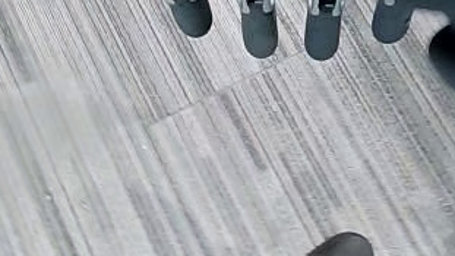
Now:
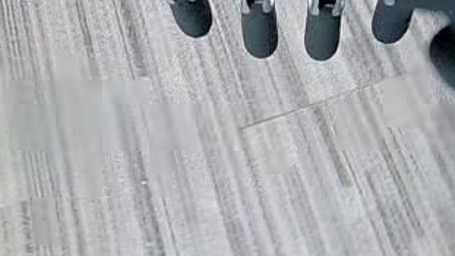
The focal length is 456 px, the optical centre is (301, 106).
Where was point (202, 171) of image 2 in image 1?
[112, 177]
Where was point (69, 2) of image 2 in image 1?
out of view
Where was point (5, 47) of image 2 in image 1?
out of view
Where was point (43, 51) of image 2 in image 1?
out of view
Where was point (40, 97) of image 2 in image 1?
out of view
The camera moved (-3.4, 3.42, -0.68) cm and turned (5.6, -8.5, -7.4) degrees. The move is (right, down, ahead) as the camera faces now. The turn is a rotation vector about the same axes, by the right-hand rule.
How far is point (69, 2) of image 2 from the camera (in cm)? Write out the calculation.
In image 1: out of view, so can't triangulate
Estimated depth ~ 71.6 cm
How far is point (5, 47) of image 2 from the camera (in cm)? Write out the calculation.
In image 1: out of view, so can't triangulate
Estimated depth ~ 69.8 cm
